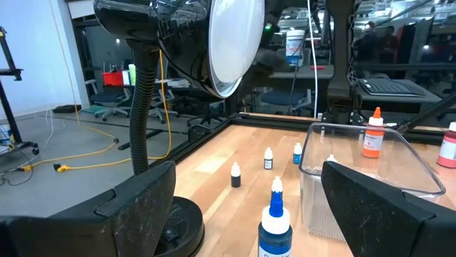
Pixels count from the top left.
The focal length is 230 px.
**Question:** Relative to the small white-capped bottle near <268, 153>, is a rightward gripper move in the camera view a move away from or toward it?
A. away from B. toward
**Answer:** B

**Question:** For the blue-topped bottle near <274, 228> and the small white-capped bottle near <268, 153> to be equally far from the camera by moving only the small white-capped bottle near <268, 153>, should the small white-capped bottle near <268, 153> go toward the camera or away from the camera?
A. away from the camera B. toward the camera
**Answer:** B

**Question:** If the camera were focused on the blue-topped bottle near <274, 228>, would switching to the small white-capped bottle near <268, 153> mean focusing nearer?
A. no B. yes
**Answer:** A

